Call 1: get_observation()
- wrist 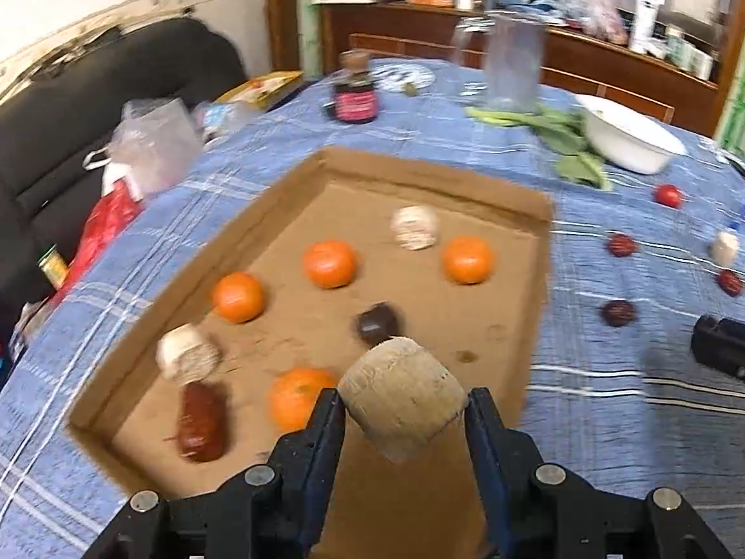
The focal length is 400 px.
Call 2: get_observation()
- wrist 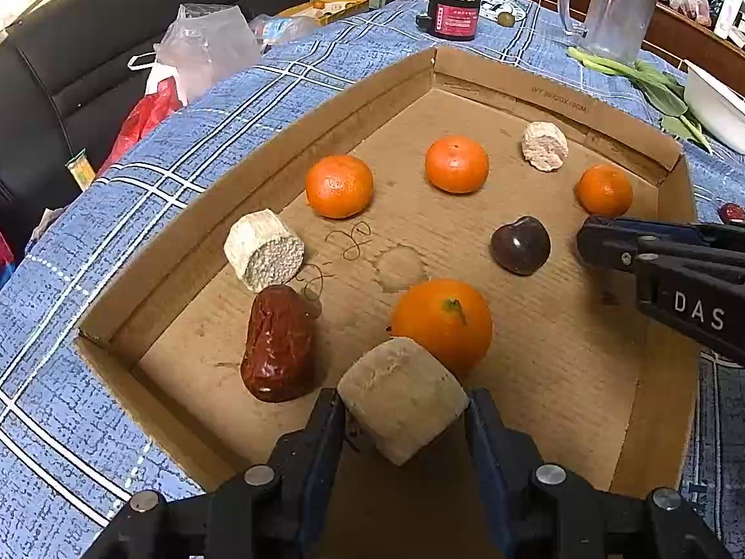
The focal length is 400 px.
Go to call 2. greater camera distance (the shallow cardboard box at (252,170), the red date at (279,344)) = The shallow cardboard box
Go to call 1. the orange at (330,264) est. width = 35 millimeters
